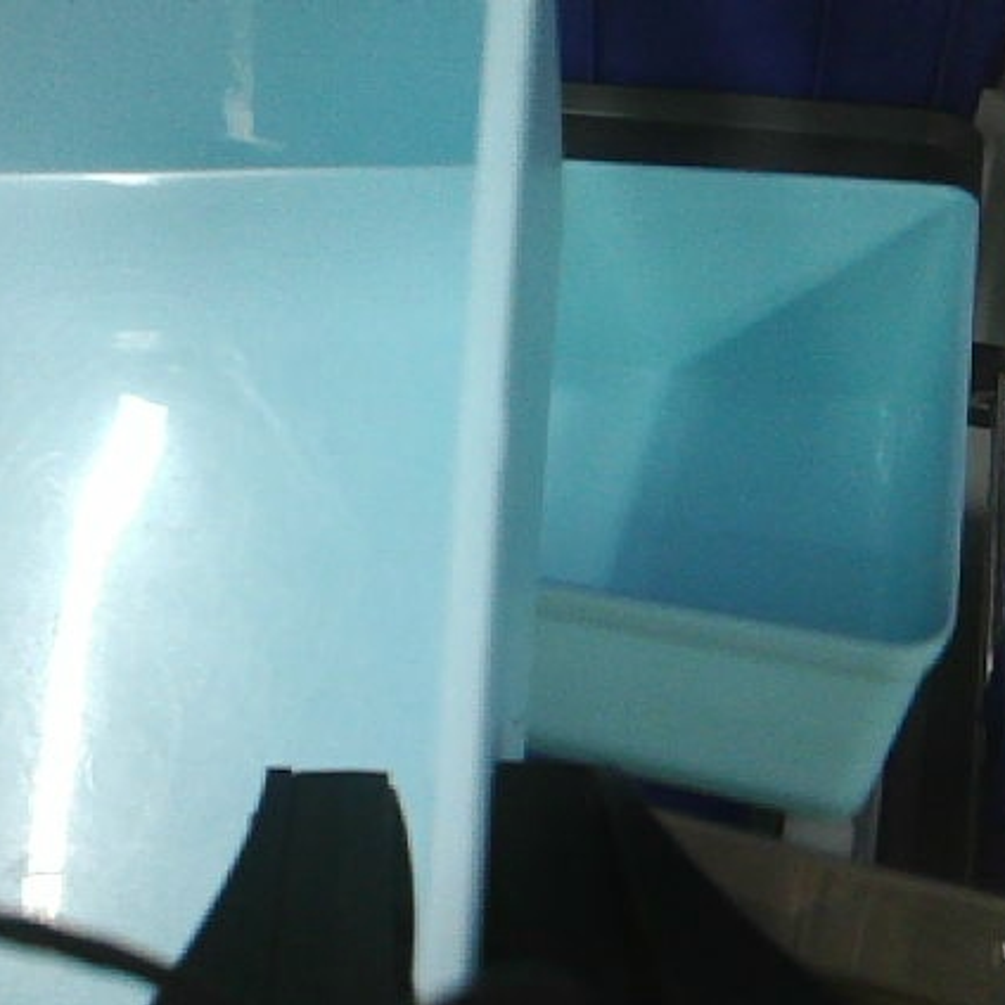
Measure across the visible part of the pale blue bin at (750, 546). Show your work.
True span ≈ 26.3 cm
Edge pixels: (735, 794), (773, 177)
Apparent span = sqrt((773 - 735)^2 + (794 - 177)^2) = 618 px
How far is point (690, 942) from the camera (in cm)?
8.5
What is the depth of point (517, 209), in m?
0.127
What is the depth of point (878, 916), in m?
0.383
